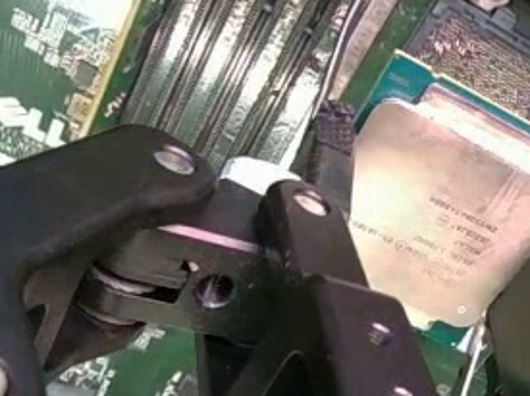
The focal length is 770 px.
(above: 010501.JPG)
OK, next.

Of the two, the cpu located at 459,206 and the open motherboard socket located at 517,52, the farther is the open motherboard socket.
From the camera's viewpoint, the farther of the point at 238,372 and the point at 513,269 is the point at 513,269.
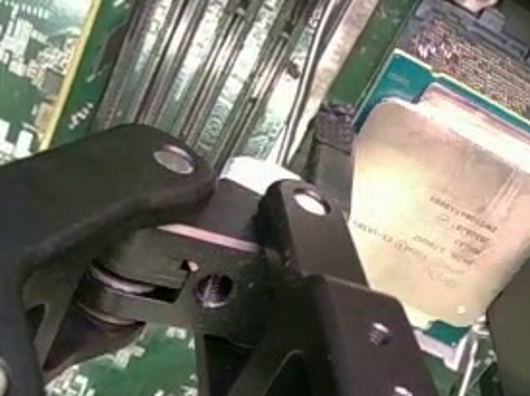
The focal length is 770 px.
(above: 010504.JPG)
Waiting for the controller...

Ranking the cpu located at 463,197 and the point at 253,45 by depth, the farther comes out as the point at 253,45.
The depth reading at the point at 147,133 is 11.2 cm.
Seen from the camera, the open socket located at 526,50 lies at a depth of 16.1 cm.
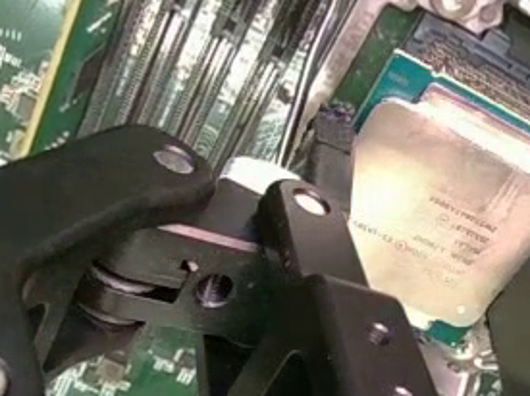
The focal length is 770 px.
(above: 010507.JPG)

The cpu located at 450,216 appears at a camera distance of 14.4 cm.
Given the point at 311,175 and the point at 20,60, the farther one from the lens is the point at 20,60.
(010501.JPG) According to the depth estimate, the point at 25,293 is 8.0 cm from the camera.
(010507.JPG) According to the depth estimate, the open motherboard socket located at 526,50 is 14.8 cm from the camera.
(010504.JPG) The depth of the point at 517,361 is 13.5 cm.
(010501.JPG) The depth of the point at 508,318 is 14.5 cm.
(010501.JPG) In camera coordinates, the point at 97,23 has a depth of 18.7 cm.
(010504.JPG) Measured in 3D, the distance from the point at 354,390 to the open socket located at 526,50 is 11.1 cm.
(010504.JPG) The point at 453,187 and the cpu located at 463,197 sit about 0.3 cm from each other.
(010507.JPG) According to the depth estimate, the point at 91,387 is 21.2 cm from the camera.
